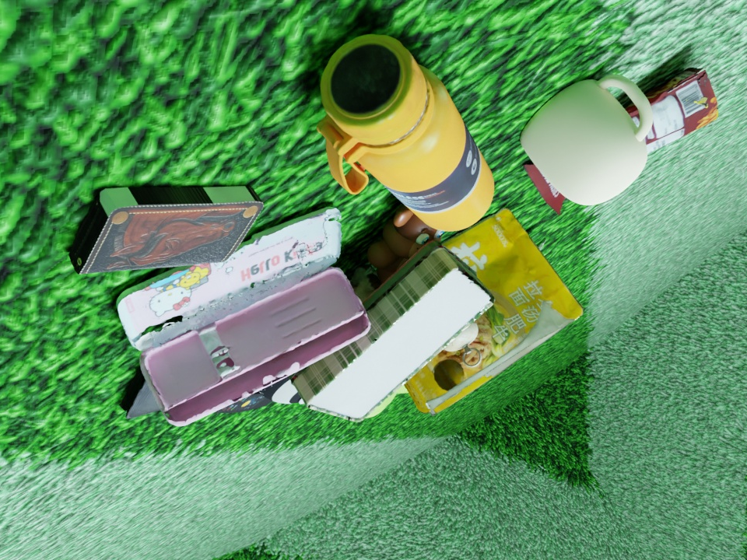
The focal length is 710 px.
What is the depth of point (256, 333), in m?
0.58
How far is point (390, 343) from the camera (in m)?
0.69
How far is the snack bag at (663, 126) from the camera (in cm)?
80.9
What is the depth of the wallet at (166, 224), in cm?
49.5
